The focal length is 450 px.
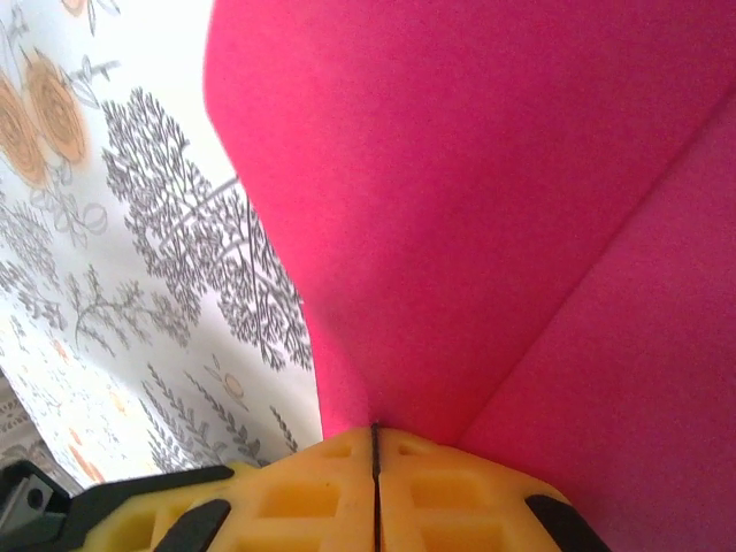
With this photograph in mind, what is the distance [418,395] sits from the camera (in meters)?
0.082

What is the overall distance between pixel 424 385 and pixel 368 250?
26mm

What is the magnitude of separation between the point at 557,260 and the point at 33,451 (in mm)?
696

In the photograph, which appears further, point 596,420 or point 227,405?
point 227,405

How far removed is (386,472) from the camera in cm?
6.9

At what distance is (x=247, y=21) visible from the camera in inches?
2.70

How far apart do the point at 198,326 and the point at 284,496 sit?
69mm

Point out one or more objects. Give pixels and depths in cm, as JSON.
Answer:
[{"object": "paper", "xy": [483, 208], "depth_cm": 6.1}]

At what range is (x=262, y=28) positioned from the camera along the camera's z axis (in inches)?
2.66

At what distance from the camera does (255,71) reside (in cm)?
7.2

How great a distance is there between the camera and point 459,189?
61 mm

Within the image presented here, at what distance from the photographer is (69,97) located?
0.375 feet

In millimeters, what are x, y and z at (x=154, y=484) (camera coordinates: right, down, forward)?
(-57, 55, 117)

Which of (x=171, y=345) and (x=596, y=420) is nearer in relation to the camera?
(x=596, y=420)

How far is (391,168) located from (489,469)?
0.049 meters

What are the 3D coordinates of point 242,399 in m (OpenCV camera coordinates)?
(-0.037, 0.035, 0.128)

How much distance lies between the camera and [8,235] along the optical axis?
20.8cm

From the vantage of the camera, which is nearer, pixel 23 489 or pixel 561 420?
pixel 561 420
